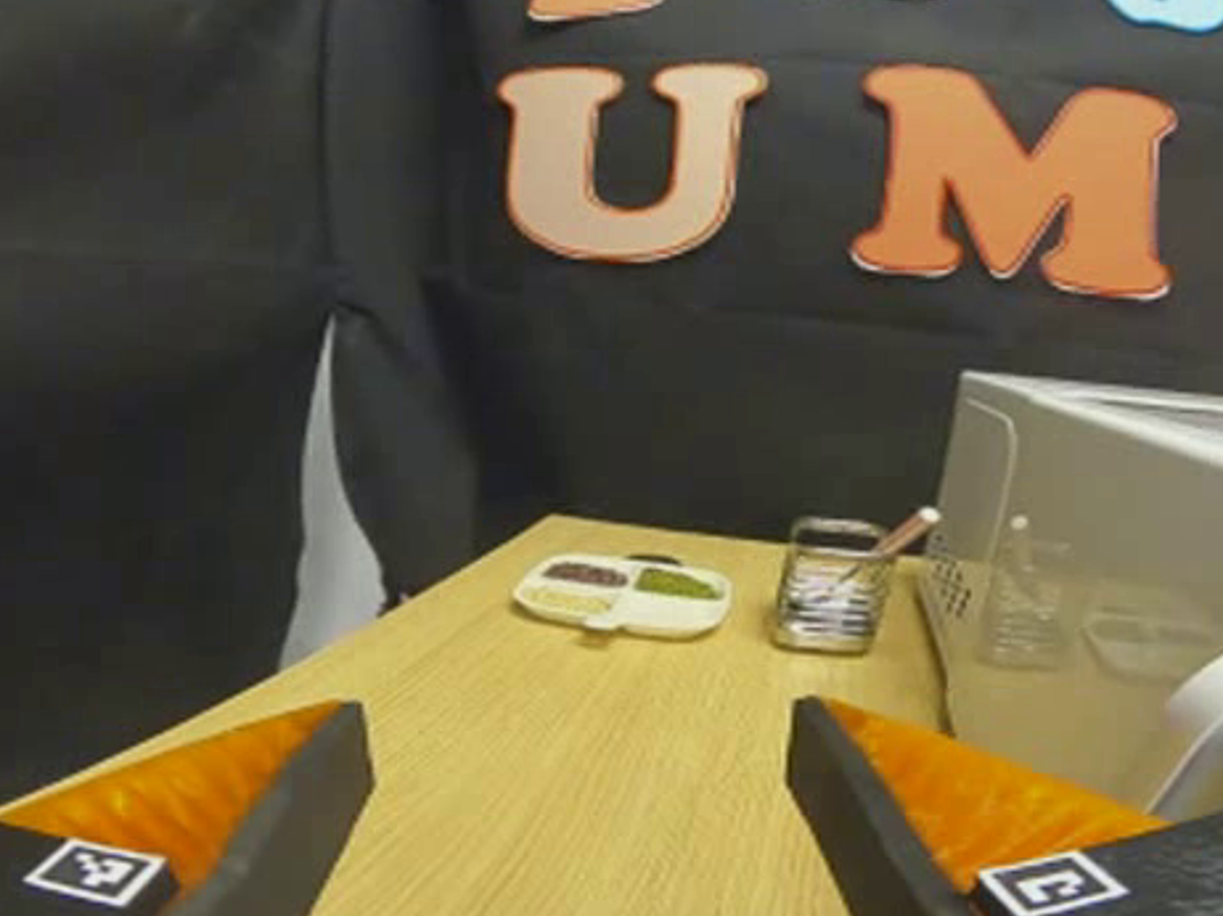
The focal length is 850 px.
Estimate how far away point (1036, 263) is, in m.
0.868
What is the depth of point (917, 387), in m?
0.929
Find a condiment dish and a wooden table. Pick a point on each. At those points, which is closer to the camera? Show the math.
Condiment dish: pixel (626, 591), depth ~ 68.0 cm
Wooden table: pixel (567, 822), depth ~ 35.6 cm
Compare the depths: 35.6 < 68.0
Closer: wooden table
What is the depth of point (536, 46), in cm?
107.2
